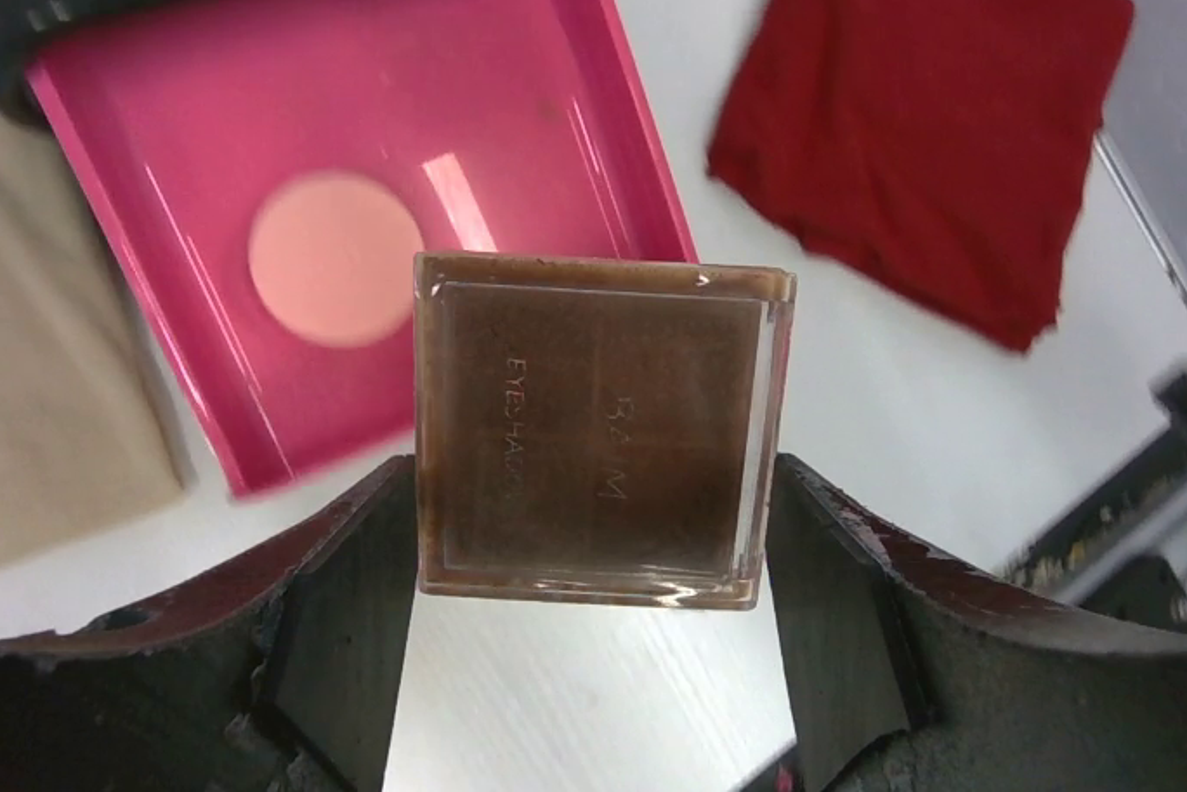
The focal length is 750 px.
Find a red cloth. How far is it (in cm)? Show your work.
Position in the image: (908, 127)
Edges: (758, 31), (1084, 178)
Size in pixels = √((1084 - 758)² + (178 - 31)²) = 358 px
Real size ≈ 21.8 cm
Distance from the camera = focal length × real size / size in pixels = 750 × 21.8 / 358 = 45.7 cm
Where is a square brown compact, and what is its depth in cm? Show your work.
Position in the image: (601, 365)
Edges: (417, 422), (775, 440)
Size in pixels = √((775 - 417)² + (440 - 422)²) = 358 px
Real size ≈ 6.4 cm
Distance from the camera = focal length × real size / size in pixels = 750 × 6.4 / 358 = 13.4 cm
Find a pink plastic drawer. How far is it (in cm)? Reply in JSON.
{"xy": [427, 75], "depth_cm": 26.1}
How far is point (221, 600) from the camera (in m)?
0.078
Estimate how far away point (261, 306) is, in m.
0.249
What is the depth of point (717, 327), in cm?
12.9
